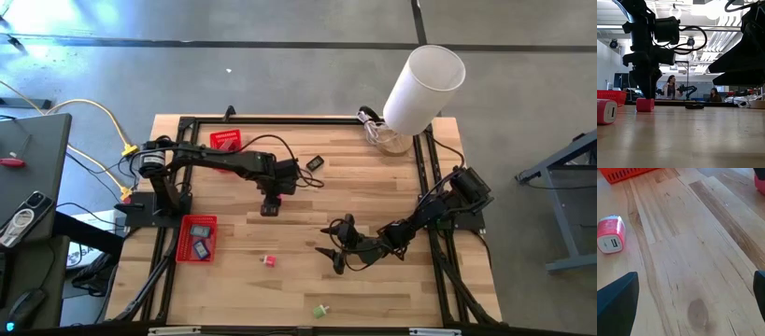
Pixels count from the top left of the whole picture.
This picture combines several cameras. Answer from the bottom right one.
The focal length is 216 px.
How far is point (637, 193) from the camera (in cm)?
35.9
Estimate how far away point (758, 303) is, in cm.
10.1
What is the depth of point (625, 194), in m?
0.366
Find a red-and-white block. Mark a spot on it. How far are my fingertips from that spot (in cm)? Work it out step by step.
Where the fingertips would meet: at (701, 278), depth ≈ 10.9 cm
Red-and-white block: at (610, 234), depth ≈ 23.6 cm
Ahead = object depth - fingertip depth = 23.6 - 10.9 = 12.7 cm
Right of the fingertips ≈ -8.7 cm
Down from the fingertips ≈ -2.7 cm
Distance = √(ahead² + right² + down²) = √(12.7² + (-8.7)² + (-2.7)²) = 15.6 cm
